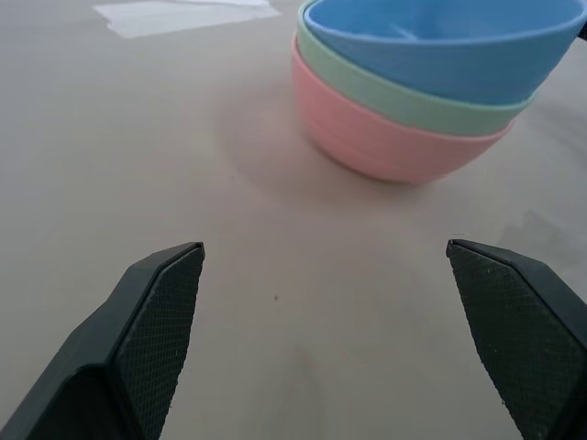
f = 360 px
Please report the distance between the lens and the spot at pixel (127, 281).
a: 0.043 m
b: 0.071 m
c: 0.025 m
d: 0.120 m
b: 0.071 m
Please report the distance between the lens and the spot at pixel (257, 15).
a: 0.194 m
b: 0.374 m
b: 0.374 m
Please report the distance between the lens and the spot at pixel (510, 113).
a: 0.173 m
b: 0.613 m
c: 0.326 m
d: 0.092 m
a: 0.173 m
Please report the distance between the lens and the spot at pixel (538, 359).
a: 0.256 m
b: 0.065 m
c: 0.507 m
d: 0.129 m
b: 0.065 m
